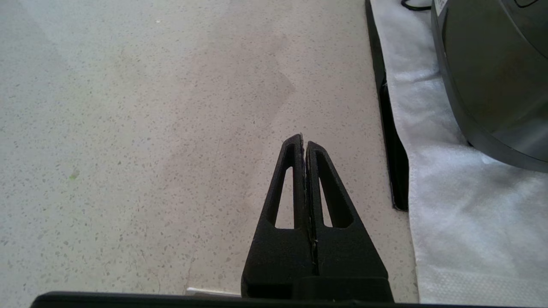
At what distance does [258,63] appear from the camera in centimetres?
45.0

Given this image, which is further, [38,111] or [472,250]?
[38,111]

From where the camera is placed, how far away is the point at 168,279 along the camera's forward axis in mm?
276

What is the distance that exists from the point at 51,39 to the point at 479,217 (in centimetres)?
69.0

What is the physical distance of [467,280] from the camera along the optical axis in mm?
279

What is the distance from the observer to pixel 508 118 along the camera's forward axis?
10.72 inches

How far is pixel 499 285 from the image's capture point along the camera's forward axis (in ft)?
0.905

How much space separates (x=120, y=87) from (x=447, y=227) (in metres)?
0.472

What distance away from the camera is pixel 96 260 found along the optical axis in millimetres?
284

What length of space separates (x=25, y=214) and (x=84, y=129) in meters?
0.122

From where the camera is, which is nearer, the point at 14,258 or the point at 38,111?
the point at 14,258

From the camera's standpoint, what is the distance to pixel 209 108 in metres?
0.395

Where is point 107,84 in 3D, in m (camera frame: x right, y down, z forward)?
(-0.253, -0.112, 0.418)

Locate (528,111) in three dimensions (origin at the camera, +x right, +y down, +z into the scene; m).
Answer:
(0.236, -0.043, 0.256)

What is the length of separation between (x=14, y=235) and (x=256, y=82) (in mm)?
346

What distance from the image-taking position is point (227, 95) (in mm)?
408

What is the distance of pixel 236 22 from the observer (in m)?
0.512

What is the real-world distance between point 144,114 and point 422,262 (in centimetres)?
39.0

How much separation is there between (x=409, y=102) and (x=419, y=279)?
0.751 ft

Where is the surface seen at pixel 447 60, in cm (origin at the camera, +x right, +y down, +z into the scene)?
(19.7, -11.1, 31.5)

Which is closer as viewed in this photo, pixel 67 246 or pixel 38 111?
pixel 67 246
